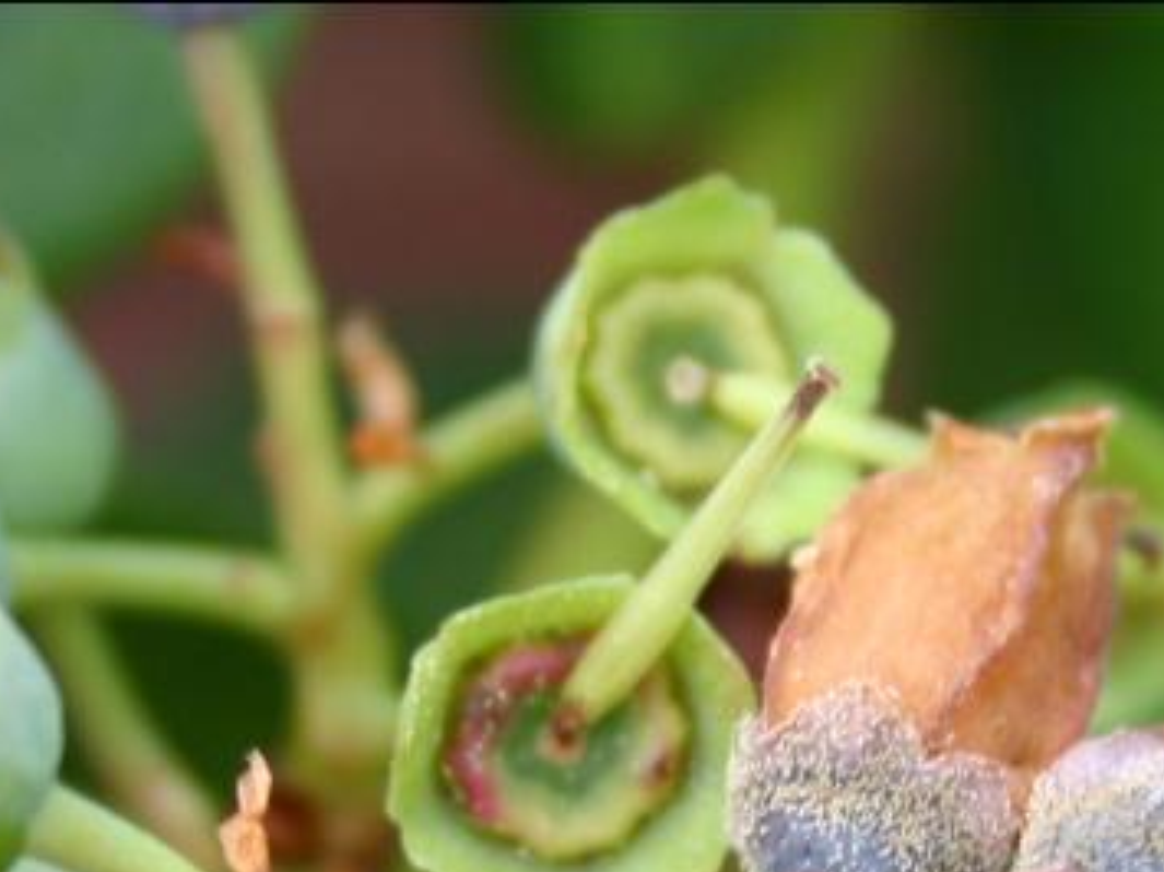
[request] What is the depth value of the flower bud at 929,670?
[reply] 4.0 inches
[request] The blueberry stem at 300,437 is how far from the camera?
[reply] 4.8 inches
